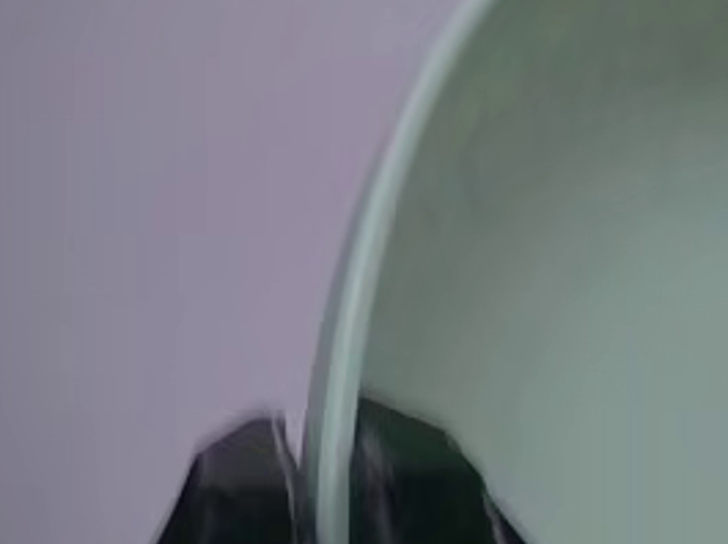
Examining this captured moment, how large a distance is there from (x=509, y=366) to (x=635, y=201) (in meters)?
0.03

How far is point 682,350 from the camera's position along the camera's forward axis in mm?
143

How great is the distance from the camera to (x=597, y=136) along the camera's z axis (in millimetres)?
134

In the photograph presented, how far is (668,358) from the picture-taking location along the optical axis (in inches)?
5.56

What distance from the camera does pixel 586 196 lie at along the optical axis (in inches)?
5.30

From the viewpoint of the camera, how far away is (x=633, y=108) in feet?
0.45

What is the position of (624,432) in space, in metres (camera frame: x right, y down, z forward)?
(0.031, 0.020, 0.135)

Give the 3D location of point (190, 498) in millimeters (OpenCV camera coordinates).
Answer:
(-12, 15, 73)

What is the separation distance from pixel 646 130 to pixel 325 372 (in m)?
0.07

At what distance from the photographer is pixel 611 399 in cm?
13.5

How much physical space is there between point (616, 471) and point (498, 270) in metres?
0.03

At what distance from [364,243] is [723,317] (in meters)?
0.08

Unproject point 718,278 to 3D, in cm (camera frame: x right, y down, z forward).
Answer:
(4.5, 0.1, 14.8)

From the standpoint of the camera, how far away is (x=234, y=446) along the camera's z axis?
0.08 metres

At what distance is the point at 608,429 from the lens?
13.3 centimetres

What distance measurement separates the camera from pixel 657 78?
0.455 feet
